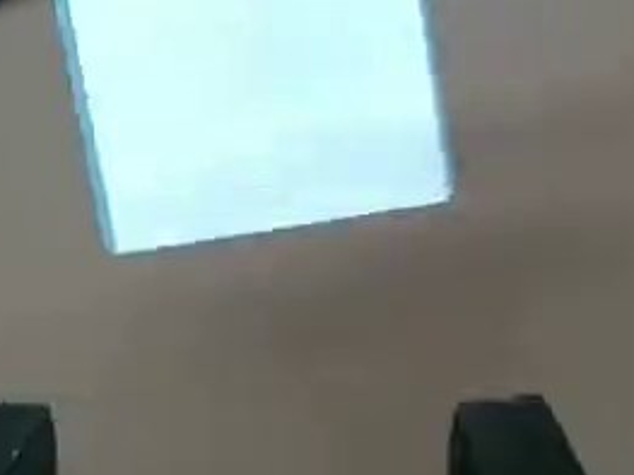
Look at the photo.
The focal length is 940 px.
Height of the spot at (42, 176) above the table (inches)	0
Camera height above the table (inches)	22
